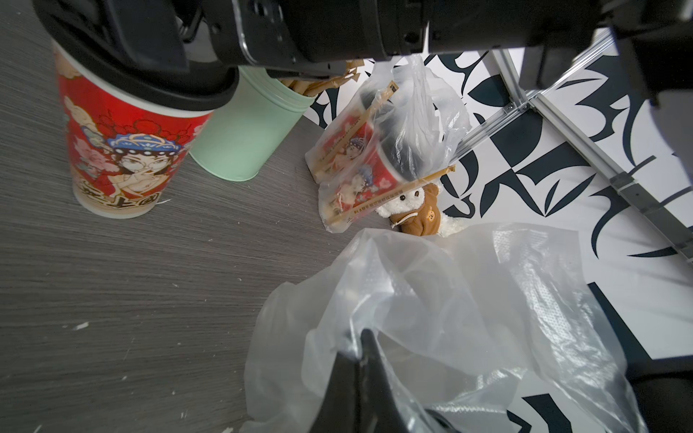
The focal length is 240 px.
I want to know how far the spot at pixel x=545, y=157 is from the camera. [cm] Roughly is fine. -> 66
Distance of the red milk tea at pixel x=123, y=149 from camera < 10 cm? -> No
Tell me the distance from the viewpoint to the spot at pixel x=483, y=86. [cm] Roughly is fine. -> 68
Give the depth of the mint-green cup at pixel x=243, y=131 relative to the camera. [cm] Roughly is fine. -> 28
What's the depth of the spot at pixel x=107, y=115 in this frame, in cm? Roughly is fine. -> 14
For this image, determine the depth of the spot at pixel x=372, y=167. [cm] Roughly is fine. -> 36
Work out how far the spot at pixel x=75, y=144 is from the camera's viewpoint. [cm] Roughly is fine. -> 16
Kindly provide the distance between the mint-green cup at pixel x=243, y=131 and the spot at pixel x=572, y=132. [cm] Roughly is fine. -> 78
